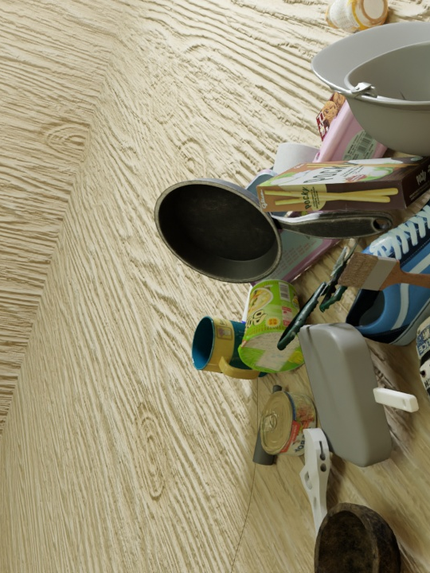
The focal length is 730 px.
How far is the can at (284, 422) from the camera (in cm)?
99.7
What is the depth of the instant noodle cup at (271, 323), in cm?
104.1
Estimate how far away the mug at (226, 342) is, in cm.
110.2
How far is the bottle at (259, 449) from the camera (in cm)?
105.1
